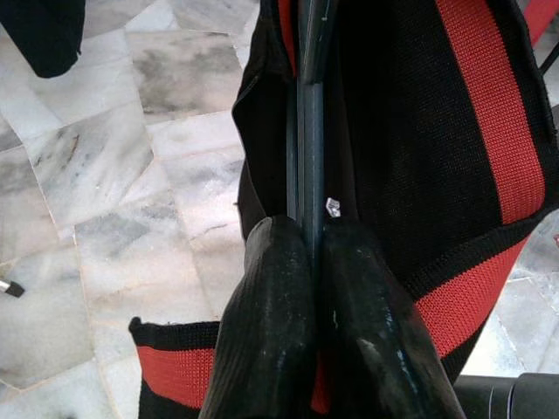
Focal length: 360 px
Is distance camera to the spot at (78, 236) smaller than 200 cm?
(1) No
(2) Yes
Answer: 2
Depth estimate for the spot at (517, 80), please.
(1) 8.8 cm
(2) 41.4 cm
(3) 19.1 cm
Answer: 1
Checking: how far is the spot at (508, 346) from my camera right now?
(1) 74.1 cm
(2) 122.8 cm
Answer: 1
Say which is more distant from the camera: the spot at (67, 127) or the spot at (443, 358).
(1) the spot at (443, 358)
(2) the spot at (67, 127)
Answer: 2
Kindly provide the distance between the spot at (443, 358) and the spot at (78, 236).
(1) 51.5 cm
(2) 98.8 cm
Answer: 2
